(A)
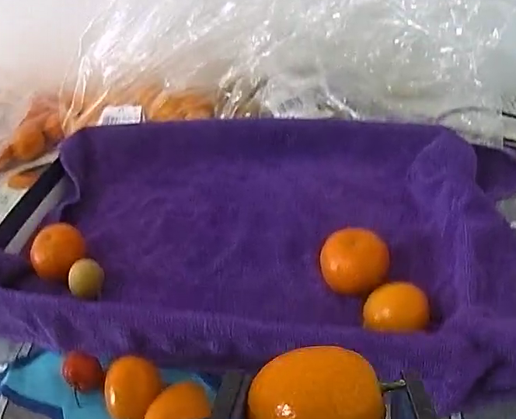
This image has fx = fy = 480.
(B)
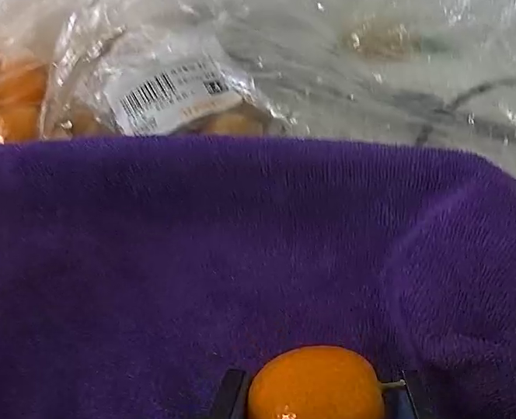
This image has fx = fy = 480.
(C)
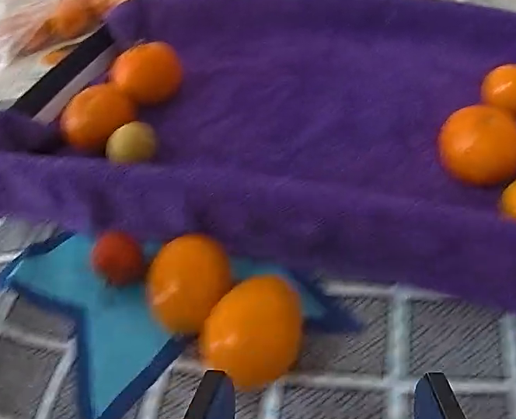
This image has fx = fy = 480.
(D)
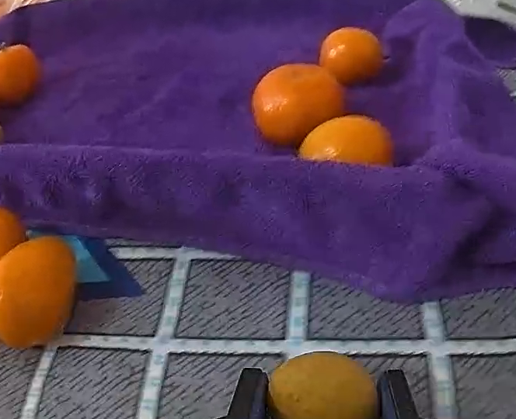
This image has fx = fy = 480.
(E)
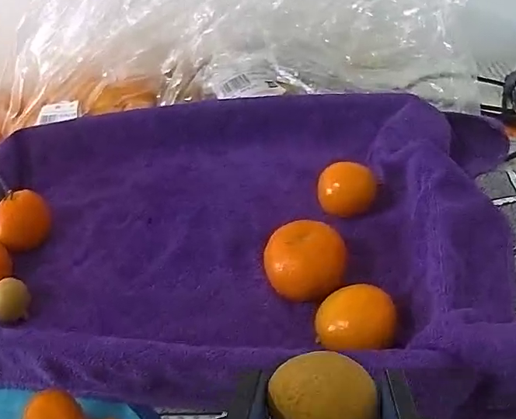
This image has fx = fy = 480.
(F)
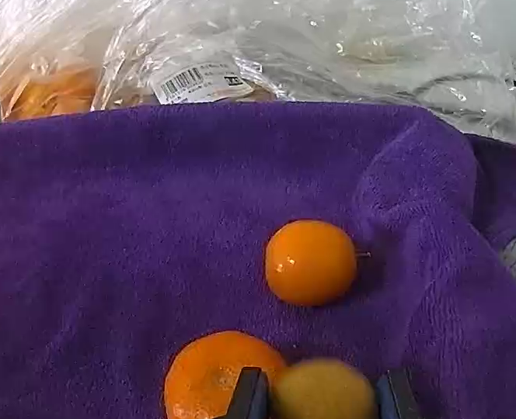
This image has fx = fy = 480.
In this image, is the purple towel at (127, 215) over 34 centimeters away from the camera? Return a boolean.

false

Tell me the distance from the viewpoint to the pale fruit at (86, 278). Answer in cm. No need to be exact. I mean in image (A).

The distance between the lens and the pale fruit at (86, 278) is 29 centimeters.

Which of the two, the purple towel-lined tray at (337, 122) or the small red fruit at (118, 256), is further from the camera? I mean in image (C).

Of the purple towel-lined tray at (337, 122) and the small red fruit at (118, 256), the camera is farther from the purple towel-lined tray.

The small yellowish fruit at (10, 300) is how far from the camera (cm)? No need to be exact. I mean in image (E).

Looking through the camera, the small yellowish fruit at (10, 300) is about 24 centimeters away.

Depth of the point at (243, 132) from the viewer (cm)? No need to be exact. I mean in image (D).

The point at (243, 132) has a depth from the camera of 22 centimeters.

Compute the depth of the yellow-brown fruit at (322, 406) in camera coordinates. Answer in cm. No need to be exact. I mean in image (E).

In camera coordinates, the yellow-brown fruit at (322, 406) has a depth of 10 centimeters.

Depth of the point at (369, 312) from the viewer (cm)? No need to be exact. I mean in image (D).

Looking through the camera, the point at (369, 312) is about 15 centimeters away.

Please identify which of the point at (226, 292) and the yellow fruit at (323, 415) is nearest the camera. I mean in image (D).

Of the point at (226, 292) and the yellow fruit at (323, 415), the lower depth value goes to the yellow fruit at (323, 415).

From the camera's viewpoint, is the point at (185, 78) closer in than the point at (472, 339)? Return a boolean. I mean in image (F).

false

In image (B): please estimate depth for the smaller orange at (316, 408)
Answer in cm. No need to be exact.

Relative to the camera, the smaller orange at (316, 408) sits at a depth of 10 centimeters.

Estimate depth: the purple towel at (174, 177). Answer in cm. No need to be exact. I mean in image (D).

Seen from the camera, the purple towel at (174, 177) lies at a depth of 16 centimeters.

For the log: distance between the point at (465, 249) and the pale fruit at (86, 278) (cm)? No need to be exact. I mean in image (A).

Taking depth into account, the point at (465, 249) and the pale fruit at (86, 278) are 23 centimeters apart.

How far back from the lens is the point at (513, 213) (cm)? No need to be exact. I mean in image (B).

As far as I can tell, the point at (513, 213) is 13 centimeters from the camera.

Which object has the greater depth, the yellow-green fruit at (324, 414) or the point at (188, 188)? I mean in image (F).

Comparing how far the yellow-green fruit at (324, 414) and the point at (188, 188) are from the camera, the farther is the point at (188, 188).

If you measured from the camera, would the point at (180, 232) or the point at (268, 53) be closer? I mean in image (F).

For the point at (180, 232) versus the point at (268, 53), closer to the camera is the point at (180, 232).

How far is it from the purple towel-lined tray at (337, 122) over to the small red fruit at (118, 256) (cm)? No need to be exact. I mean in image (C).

From the purple towel-lined tray at (337, 122) to the small red fruit at (118, 256) it is 13 centimeters.

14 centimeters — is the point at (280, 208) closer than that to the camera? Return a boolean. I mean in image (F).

false

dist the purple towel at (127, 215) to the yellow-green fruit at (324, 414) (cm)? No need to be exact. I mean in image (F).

A straight line from the purple towel at (127, 215) to the yellow-green fruit at (324, 414) would be 16 centimeters long.

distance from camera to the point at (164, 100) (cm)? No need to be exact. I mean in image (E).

The point at (164, 100) lies at roughly 38 centimeters from the camera.

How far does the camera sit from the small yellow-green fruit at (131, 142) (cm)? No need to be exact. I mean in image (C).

The estimated depth of the small yellow-green fruit at (131, 142) from the camera is 23 centimeters.

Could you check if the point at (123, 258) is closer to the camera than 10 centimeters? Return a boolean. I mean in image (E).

false

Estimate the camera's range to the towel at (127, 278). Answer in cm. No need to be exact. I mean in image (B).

The estimated depth of the towel at (127, 278) from the camera is 17 centimeters.

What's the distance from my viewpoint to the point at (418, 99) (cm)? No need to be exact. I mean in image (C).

Along the camera's viewing axis, the point at (418, 99) is 26 centimeters out.

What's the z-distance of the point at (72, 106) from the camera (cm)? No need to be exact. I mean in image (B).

Along the camera's viewing axis, the point at (72, 106) is 21 centimeters out.

